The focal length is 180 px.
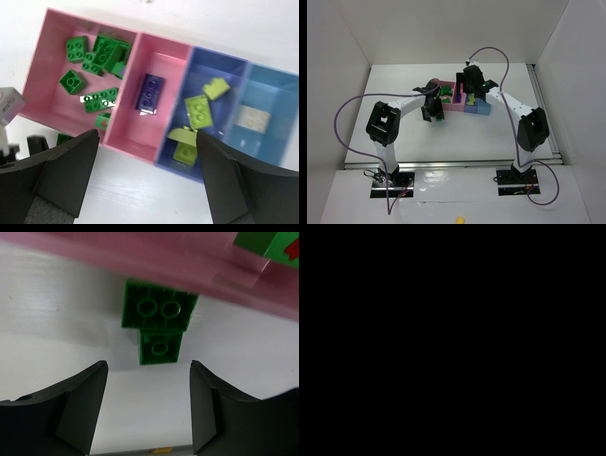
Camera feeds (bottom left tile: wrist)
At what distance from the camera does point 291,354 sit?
0.207m

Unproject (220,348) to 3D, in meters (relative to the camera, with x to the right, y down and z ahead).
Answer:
(0.071, 0.003, 0.183)

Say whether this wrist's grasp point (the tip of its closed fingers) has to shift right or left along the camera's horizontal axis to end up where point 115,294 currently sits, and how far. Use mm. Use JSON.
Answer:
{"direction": "left", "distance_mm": 18}

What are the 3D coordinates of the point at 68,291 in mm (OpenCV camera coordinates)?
(-55, -37, 124)

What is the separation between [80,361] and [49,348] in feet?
0.092

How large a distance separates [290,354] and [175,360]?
0.497ft

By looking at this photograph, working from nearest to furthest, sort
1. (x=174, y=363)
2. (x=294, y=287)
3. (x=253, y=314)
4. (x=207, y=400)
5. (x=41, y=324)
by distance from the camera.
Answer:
(x=207, y=400) → (x=294, y=287) → (x=41, y=324) → (x=253, y=314) → (x=174, y=363)

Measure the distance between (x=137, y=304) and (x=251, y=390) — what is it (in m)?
0.212

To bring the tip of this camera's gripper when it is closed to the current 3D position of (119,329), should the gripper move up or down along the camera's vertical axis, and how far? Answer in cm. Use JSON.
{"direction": "up", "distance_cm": 3.0}

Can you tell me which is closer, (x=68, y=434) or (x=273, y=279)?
(x=68, y=434)

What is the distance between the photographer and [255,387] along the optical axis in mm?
241

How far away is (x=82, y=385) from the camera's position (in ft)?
0.339

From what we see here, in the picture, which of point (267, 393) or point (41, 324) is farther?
point (267, 393)

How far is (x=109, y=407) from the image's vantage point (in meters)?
0.218

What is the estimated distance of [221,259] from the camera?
0.123 m

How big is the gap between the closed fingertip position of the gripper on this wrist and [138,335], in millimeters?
25

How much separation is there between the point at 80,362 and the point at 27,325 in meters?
0.051

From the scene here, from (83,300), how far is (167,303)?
59mm

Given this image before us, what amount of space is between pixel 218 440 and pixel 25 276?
0.138 m

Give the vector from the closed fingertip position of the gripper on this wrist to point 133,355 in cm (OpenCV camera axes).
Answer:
(-0.8, -0.8, 2.1)

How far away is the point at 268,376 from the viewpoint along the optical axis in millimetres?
230

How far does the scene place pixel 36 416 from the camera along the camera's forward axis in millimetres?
66

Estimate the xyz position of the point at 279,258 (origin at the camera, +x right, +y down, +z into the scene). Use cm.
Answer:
(7.0, -4.7, 9.7)

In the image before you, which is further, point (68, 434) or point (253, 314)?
point (253, 314)

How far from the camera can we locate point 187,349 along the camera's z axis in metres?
0.177

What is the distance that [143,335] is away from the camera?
0.434ft

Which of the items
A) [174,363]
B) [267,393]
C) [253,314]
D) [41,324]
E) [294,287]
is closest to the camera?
[294,287]
